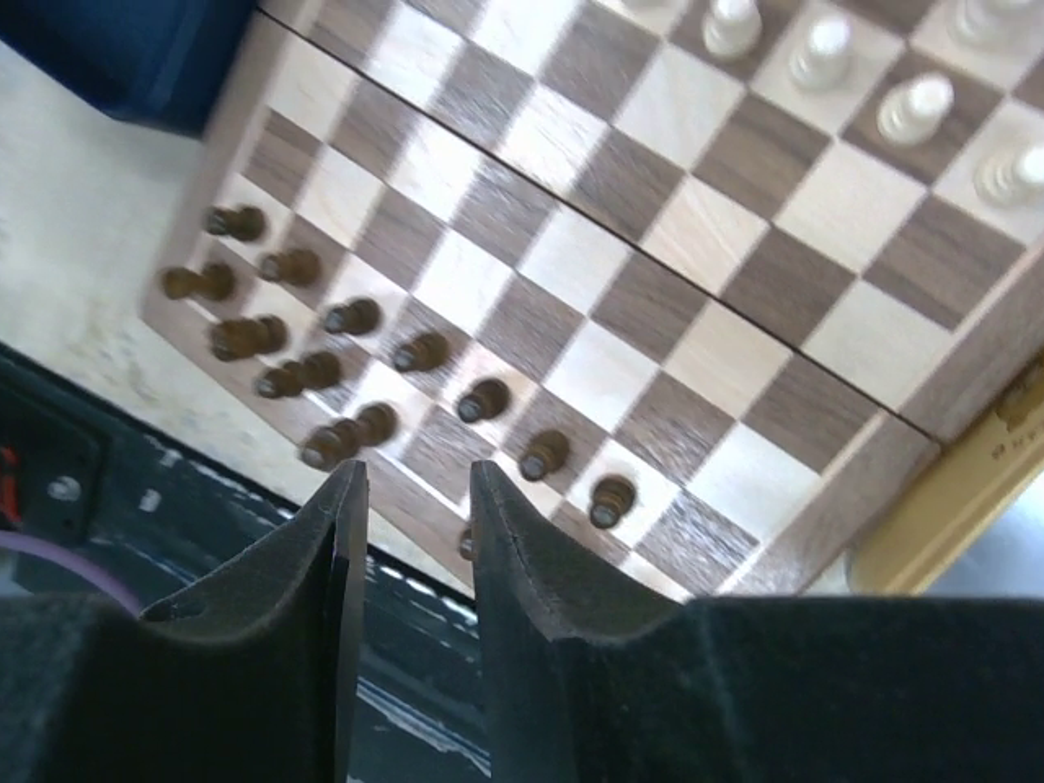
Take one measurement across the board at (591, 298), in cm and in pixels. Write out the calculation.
Actual span ~ 31.9 cm
Endpoints: (147, 298), (1008, 298)
Apparent span = 1008 - 147 = 861 px
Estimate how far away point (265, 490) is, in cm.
34.7
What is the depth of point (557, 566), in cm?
8.9
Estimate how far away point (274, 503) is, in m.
0.345
